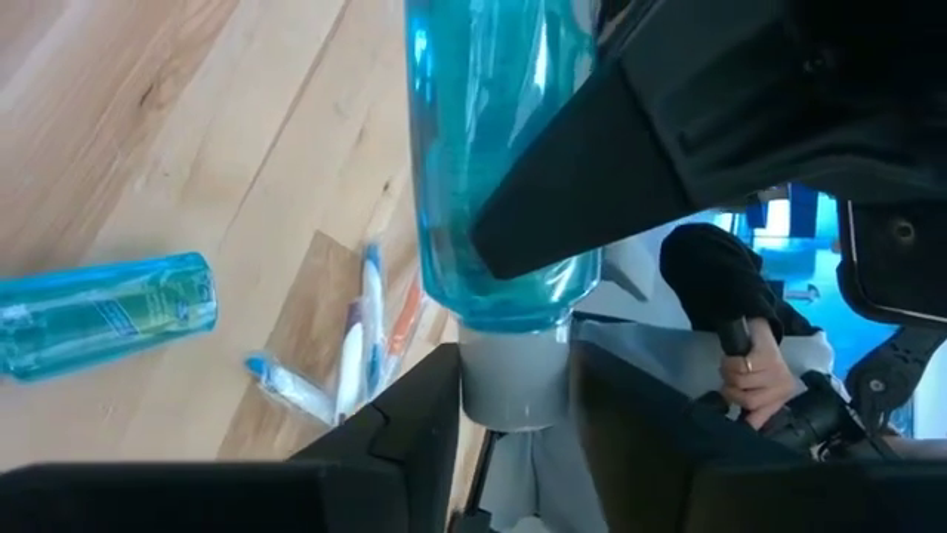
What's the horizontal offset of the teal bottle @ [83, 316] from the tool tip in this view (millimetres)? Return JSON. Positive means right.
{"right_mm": -146}
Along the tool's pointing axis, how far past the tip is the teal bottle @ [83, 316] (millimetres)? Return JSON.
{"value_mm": 51}
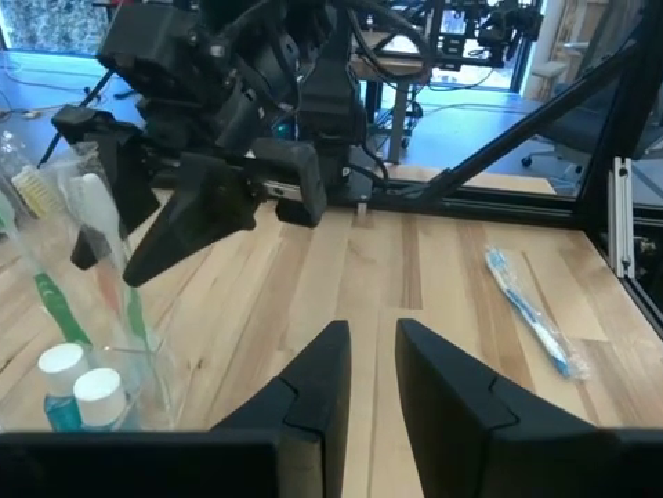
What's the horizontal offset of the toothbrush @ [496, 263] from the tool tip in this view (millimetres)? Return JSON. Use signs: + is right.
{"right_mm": 174}
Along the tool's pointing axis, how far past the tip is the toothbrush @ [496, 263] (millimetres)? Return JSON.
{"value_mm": 386}
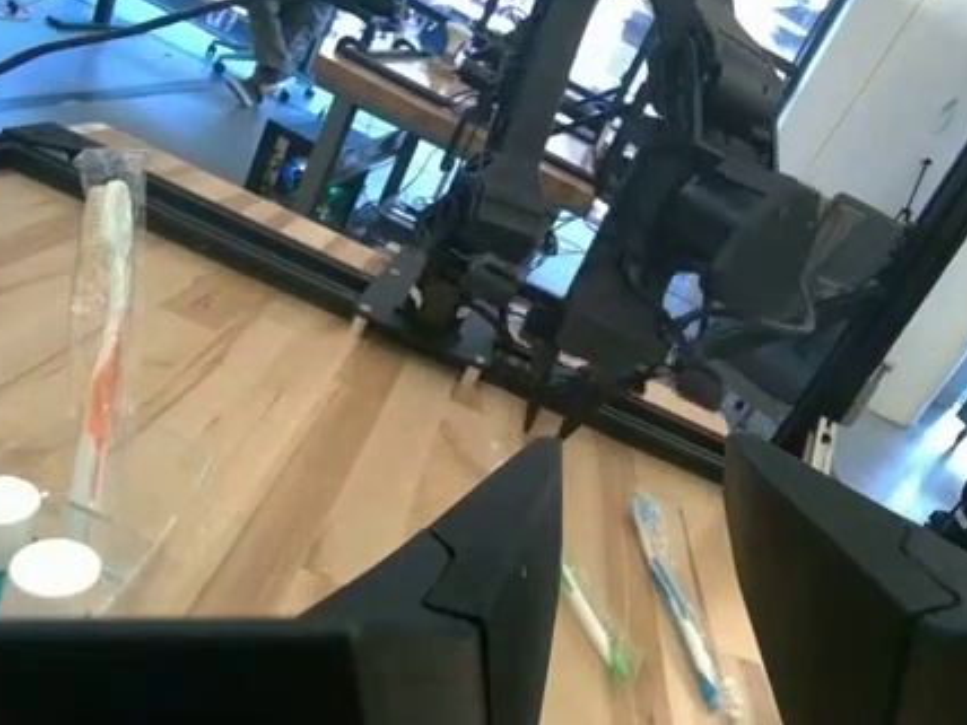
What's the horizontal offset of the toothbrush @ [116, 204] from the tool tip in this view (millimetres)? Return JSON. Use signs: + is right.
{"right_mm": -201}
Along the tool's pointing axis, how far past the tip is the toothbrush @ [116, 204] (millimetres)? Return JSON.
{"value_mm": 197}
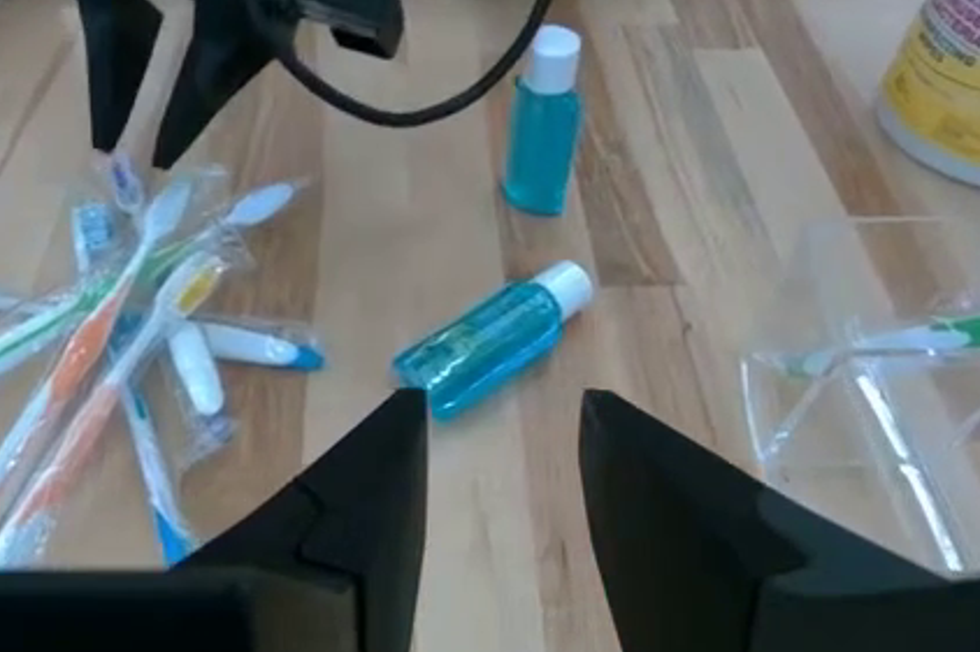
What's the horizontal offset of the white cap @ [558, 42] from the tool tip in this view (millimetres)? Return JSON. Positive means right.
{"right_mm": 42}
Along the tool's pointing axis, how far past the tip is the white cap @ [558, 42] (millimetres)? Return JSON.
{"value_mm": 235}
